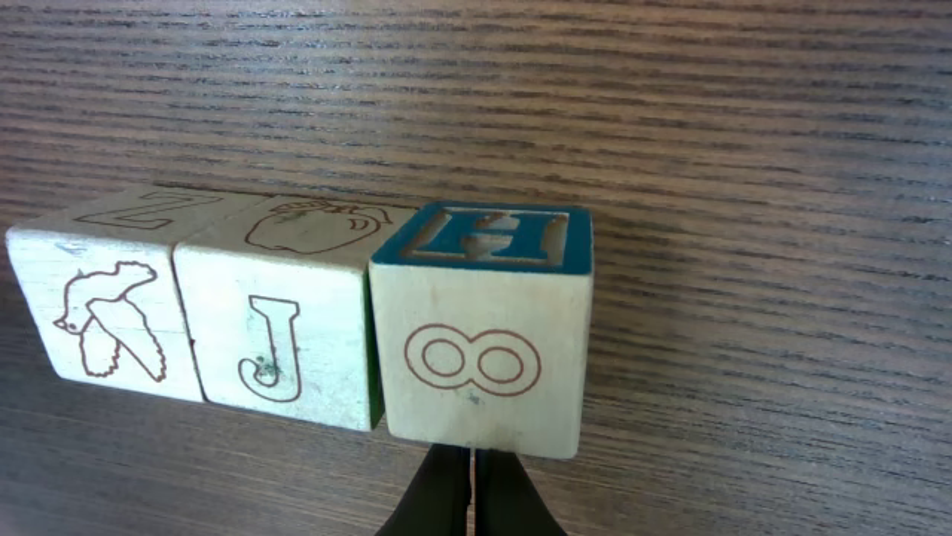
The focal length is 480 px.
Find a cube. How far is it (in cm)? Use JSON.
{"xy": [481, 273], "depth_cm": 6.2}
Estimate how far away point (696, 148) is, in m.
0.078
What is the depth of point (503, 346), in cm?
6.6
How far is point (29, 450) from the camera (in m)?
0.151
